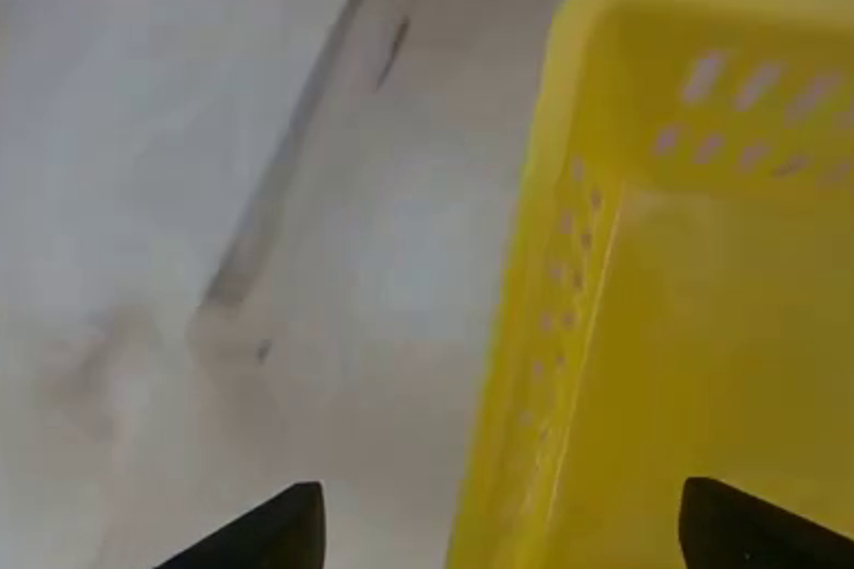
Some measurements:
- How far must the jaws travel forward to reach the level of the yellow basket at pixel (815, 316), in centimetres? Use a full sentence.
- Depth-wise, along the approach, the yellow basket at pixel (815, 316) lies in front of the fingers by 4 cm.
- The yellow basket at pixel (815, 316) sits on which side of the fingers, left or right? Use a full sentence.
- The side of the gripper that the yellow basket at pixel (815, 316) is on is the right.
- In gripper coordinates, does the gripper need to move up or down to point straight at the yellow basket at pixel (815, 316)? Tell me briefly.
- You'd move up.
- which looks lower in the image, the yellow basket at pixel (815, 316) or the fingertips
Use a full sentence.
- In the image, the fingertips appear lower than the yellow basket at pixel (815, 316).
